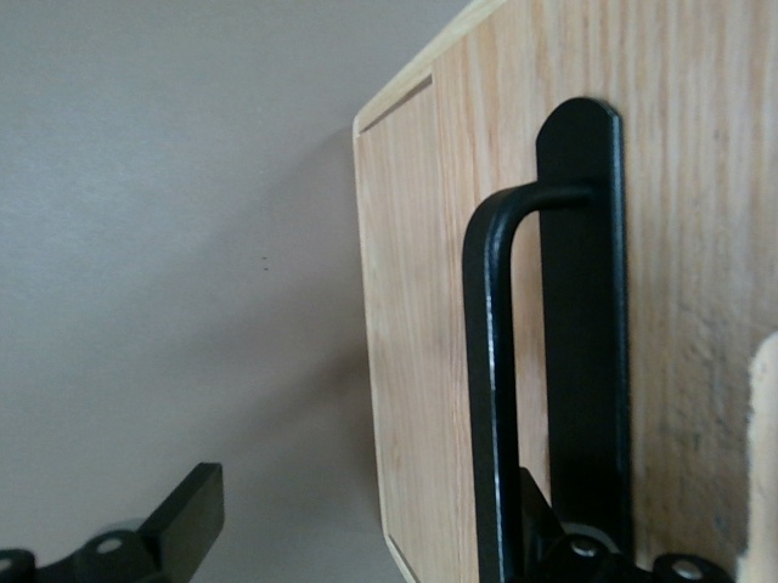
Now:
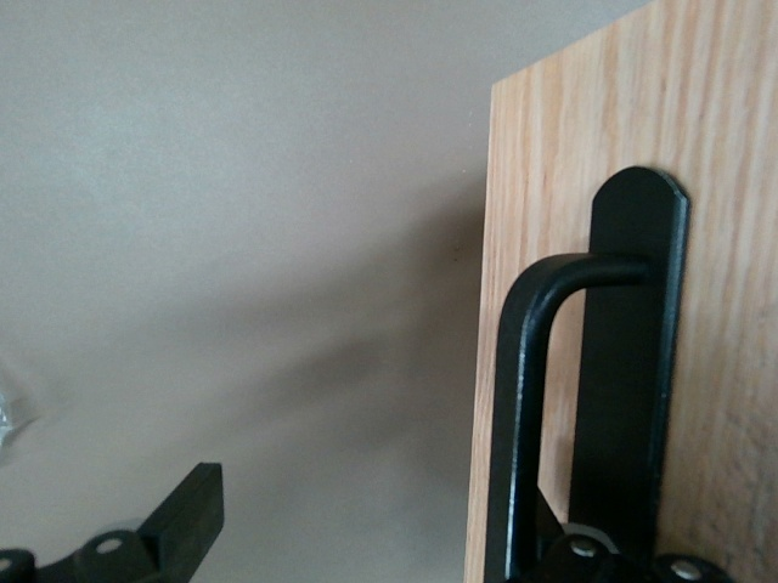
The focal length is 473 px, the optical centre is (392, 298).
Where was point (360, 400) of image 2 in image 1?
[177, 438]
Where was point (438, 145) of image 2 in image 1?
[223, 149]
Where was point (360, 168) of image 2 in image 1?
[132, 182]
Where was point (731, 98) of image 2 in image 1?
moved
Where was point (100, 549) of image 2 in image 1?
on the gripper
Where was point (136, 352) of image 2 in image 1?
out of view
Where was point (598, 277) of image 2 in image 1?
on the gripper
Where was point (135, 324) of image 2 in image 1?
out of view
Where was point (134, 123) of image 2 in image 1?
out of view
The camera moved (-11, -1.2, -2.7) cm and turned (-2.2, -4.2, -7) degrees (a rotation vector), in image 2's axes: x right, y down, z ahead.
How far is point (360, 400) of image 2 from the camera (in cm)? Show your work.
In image 1: (177, 438)
Lens distortion: small
Without the rotation = (177, 438) rotated by (2.2, 4.2, 7) degrees = (206, 391)
Parallax in x = 206 - 360 = -154 px
Pixels from centre = 206 - 392 = -186 px
Depth = (focal length × move right - pixels from centre × move ahead) / parallax = (473 × (-11) - (-186) × (-2.7)) / (-154) = (-5203 - 502.2) / (-154) = -5705.2 / (-154) = 37.0 cm
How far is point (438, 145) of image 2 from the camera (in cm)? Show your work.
In image 1: (223, 149)
Lens distortion: small
Without the rotation = (223, 149) rotated by (2.2, 4.2, 7) degrees = (279, 115)
Parallax in x = 279 - 438 = -159 px
Pixels from centre = 279 - 392 = -113 px
Depth = (focal length × move right - pixels from centre × move ahead) / parallax = (473 × (-11) - (-113) × (-2.7)) / (-159) = (-5203 - 305.1) / (-159) = -5508.1 / (-159) = 34.6 cm
